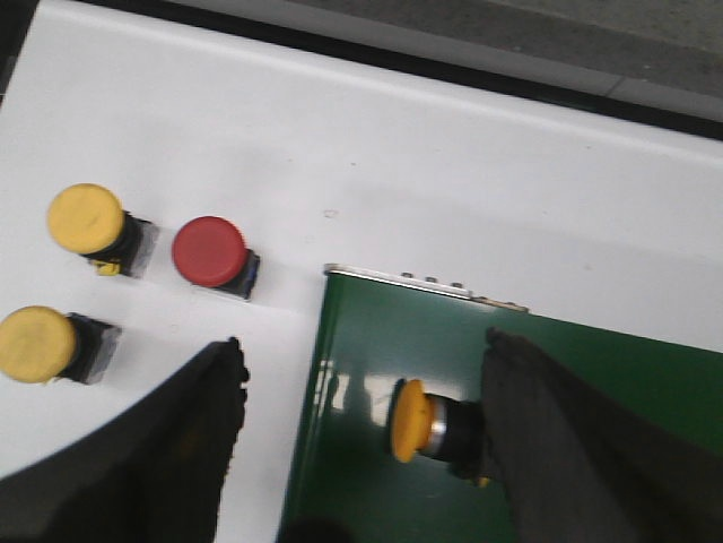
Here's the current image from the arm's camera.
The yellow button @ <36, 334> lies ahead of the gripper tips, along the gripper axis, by 0.150m.
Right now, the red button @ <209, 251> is 0.198m from the gripper tips.
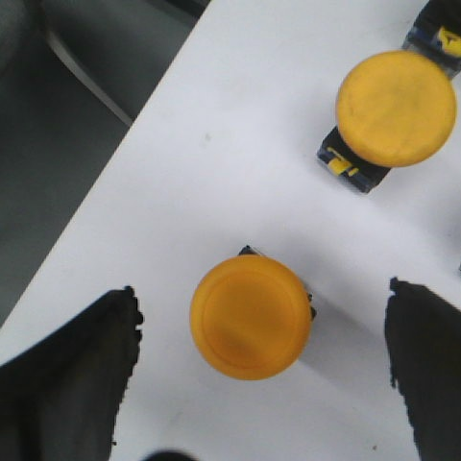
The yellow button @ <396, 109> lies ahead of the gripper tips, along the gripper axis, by 0.055m.
